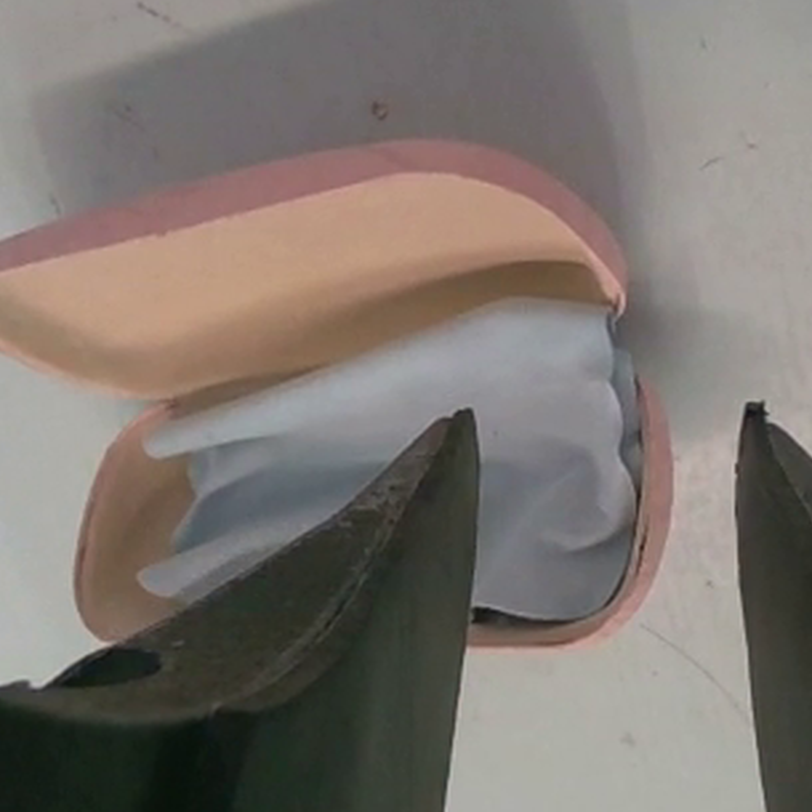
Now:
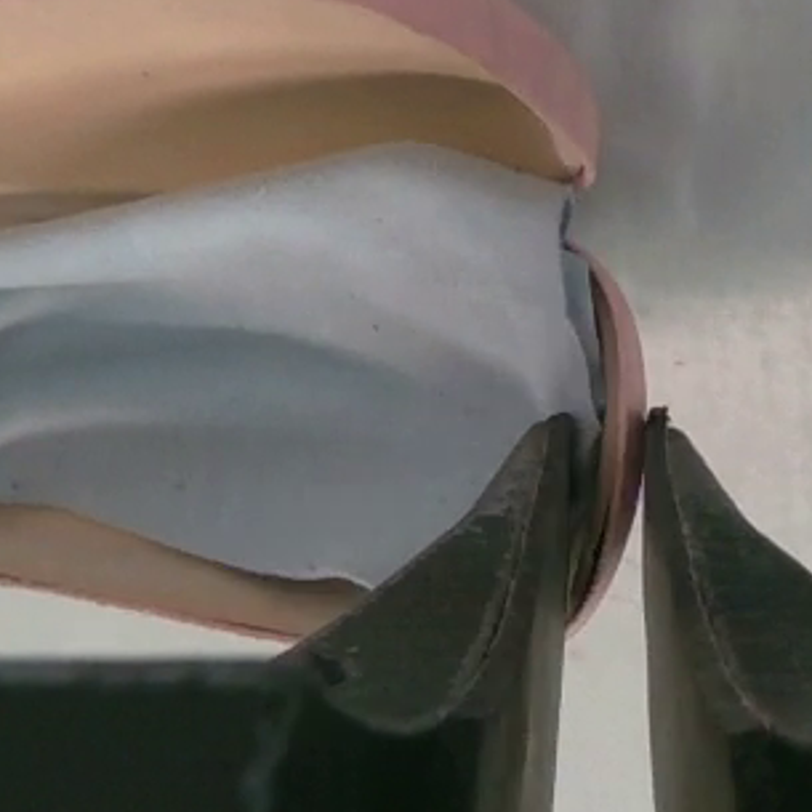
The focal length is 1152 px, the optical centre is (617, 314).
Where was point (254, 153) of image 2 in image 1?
[393, 324]
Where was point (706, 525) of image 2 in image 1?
on the gripper
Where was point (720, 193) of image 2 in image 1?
[688, 326]
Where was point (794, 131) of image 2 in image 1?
[727, 279]
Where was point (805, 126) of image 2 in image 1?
[733, 275]
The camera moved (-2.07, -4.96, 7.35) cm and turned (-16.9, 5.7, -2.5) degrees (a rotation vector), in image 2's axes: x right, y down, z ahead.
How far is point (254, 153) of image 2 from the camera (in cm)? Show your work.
Same point in image 1: (393, 324)
Lens distortion: small
Without the rotation = (393, 324) rotated by (16.9, -5.7, 2.5) degrees = (265, -43)
Disparity in y = -43 - 153 = -196 px
Pixels from centre = -43 - 314 = -357 px
Depth = (focal length * move down - pixels from centre * move ahead) / disparity = (1152 * (-4.96) - (-357) * 7.35) / (-196) = (-5713.92 - (-2623.95)) / (-196) = -3089.97 / (-196) = 15.8 cm
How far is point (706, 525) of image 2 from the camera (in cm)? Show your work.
Same point in image 1: it moves with the camera, so can't triangulate
Depth by eye ≈ 10.5 cm
